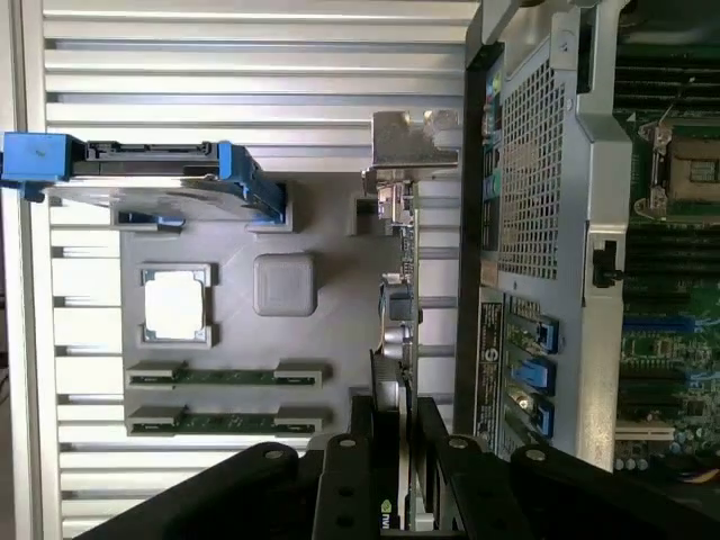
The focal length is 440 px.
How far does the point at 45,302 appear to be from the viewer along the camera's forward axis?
0.348m

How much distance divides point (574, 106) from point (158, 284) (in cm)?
29.2

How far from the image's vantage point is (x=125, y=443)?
0.358 meters

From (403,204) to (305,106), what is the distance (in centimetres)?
23.1

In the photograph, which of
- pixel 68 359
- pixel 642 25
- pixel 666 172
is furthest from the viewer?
pixel 68 359

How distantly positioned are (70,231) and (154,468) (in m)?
0.203

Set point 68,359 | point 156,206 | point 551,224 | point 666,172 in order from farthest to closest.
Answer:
point 68,359
point 666,172
point 156,206
point 551,224

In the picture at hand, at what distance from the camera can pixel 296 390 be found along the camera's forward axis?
0.324 metres

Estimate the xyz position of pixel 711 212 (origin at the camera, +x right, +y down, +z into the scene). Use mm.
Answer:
(264, -47, 328)

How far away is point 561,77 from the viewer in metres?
0.203

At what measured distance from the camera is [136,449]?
358 millimetres

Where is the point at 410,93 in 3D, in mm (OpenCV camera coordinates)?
(39, -141, 343)

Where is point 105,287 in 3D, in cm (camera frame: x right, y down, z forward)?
(-20.1, 1.0, 34.8)

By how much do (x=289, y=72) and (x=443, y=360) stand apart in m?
0.258

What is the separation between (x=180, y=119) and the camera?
0.344m

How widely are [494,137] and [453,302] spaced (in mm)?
127

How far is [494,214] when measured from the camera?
12.07 inches

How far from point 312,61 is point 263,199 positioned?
0.154m

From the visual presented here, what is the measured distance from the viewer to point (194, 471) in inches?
14.18

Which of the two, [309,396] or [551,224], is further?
[309,396]

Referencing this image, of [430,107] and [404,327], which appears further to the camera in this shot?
[430,107]

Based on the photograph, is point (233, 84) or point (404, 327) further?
point (233, 84)

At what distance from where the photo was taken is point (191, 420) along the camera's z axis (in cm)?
33.9
